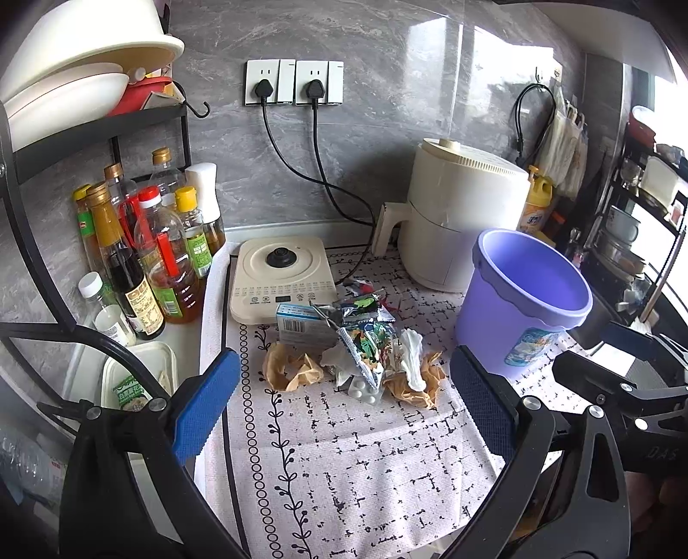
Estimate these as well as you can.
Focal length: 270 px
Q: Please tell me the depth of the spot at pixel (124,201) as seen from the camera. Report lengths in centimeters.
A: 30.3 cm.
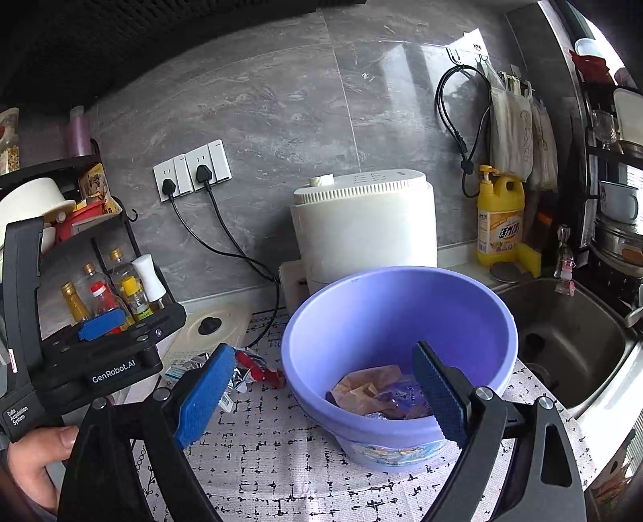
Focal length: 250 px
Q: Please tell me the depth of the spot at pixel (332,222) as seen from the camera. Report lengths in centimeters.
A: 28.5 cm.
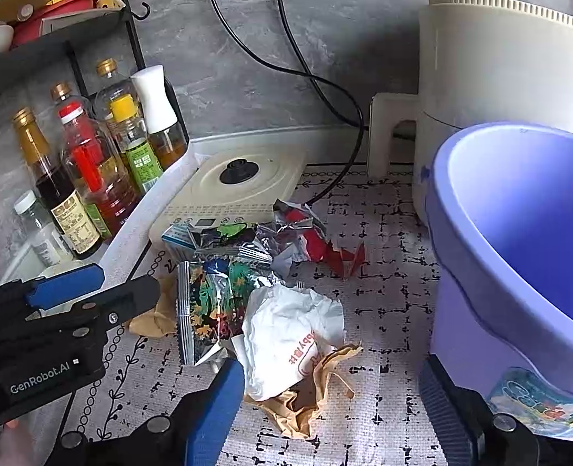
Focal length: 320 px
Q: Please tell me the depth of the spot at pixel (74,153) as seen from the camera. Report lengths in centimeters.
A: 34.8 cm.
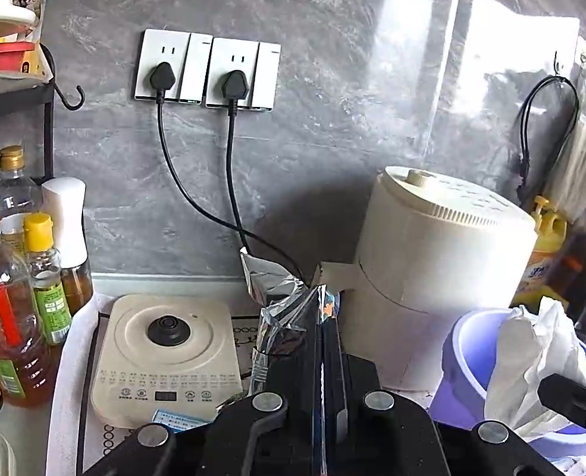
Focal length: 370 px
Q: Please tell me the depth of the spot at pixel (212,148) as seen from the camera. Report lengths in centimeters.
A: 46.0 cm.
